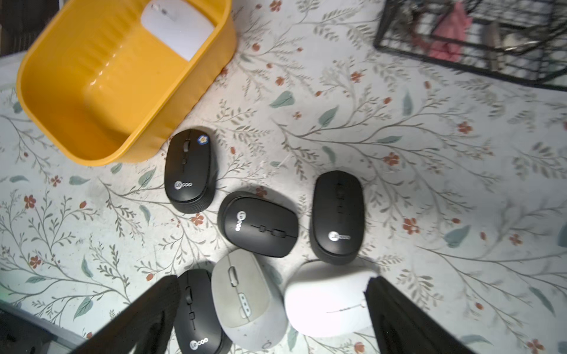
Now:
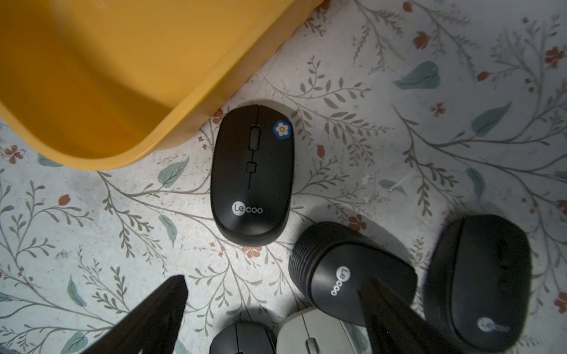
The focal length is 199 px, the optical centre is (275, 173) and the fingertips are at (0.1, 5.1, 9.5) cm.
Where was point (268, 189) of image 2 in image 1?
[195, 171]
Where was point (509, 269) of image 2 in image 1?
[344, 199]
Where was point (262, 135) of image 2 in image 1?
[191, 144]
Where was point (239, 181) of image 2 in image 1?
[177, 170]
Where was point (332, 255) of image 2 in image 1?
[234, 206]
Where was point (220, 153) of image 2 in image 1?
[168, 157]
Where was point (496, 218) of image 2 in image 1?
[339, 171]
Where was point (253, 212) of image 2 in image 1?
[186, 186]
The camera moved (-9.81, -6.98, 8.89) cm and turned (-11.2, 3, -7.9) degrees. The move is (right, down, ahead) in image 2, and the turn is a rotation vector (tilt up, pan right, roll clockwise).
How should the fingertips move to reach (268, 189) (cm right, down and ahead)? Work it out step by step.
In image 1: (195, 171)
Lens distortion: small
Without the rotation = (195, 171) rotated by (11.2, -3, 7.9) degrees = (184, 119)
Disparity in x = 184 - 268 = -84 px
Pixels from centre = 184 - 275 = -91 px
Depth = (focal length * move right - pixels from centre * move ahead) / disparity = (199 * (-9.81) - (-91) * 8.89) / (-84) = (-1952.19 - (-808.99)) / (-84) = -1143.2 / (-84) = 13.6 cm
Right of the camera = (x - centre x) * depth / focal length = (268 - 275) * 13.6 / 199 = -0.5 cm
Down from the camera = (y - centre y) * depth / focal length = (189 - 173) * 13.6 / 199 = 1.1 cm
From the fingertips = (right, down, depth) - fingertips = (-0.5, 1.1, 13.6) - (0.1, 5.1, 9.5) = (-0.6, -4.0, 4.1) cm
Between the fingers? no
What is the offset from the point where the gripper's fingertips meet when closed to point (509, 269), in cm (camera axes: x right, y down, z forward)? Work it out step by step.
In image 1: (344, 199)
Lens distortion: small
Without the rotation = (344, 199) rotated by (11.2, -3, 7.9) degrees = (330, 168)
Disparity in x = 330 - 509 = -179 px
Pixels from centre = 330 - 275 = 55 px
Depth = (focal length * move right - pixels from centre * move ahead) / disparity = (199 * (-9.81) - 55 * 8.89) / (-179) = (-1952.19 - 488.95) / (-179) = -2441.14 / (-179) = 13.6 cm
Right of the camera ~ 16.0 cm
Down from the camera ~ 6.1 cm
From the fingertips = (right, down, depth) - fingertips = (16.0, 6.1, 13.6) - (0.1, 5.1, 9.5) = (15.9, 1.0, 4.1) cm
Between the fingers? no
